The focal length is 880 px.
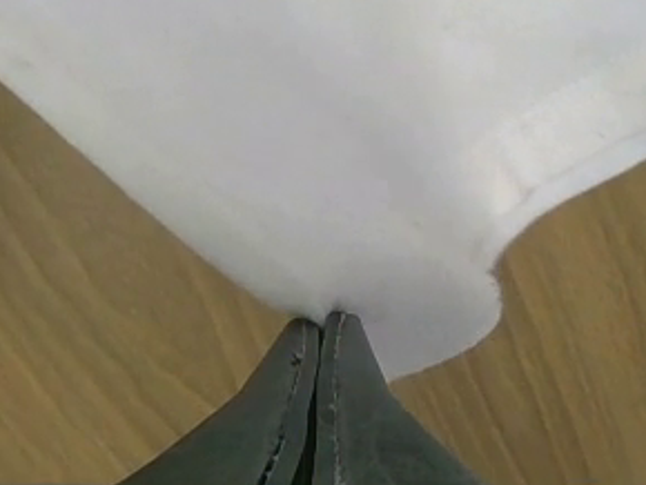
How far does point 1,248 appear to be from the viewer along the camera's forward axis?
0.23 meters

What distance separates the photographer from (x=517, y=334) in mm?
256

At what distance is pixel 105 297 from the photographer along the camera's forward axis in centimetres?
24.3

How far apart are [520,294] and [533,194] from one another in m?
0.03

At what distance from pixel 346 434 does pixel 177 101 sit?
14.4 cm

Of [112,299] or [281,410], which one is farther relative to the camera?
[112,299]

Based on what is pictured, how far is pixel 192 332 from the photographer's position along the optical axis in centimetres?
25.0

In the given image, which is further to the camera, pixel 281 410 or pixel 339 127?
pixel 339 127

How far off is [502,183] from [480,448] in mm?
90

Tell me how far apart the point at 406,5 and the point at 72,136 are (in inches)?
3.51

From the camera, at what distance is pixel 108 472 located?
27.1cm

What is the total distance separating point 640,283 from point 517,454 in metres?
0.07

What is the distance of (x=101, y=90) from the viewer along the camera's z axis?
0.713 feet

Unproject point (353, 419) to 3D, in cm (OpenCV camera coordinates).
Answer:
(0.3, 1.9, 9.6)

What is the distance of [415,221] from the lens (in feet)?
0.78

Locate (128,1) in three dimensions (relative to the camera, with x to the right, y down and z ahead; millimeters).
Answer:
(-46, -57, 207)

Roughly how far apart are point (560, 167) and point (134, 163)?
11.1 cm

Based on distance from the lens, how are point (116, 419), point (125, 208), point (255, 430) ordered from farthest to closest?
point (116, 419)
point (125, 208)
point (255, 430)

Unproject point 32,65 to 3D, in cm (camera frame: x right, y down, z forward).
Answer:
(-7.0, -4.3, 21.4)

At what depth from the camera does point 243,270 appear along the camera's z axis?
0.790ft

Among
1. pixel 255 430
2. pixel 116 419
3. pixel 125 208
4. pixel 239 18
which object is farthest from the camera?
pixel 116 419

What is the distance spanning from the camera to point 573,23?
21.4 centimetres

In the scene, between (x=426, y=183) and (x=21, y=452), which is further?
(x=21, y=452)
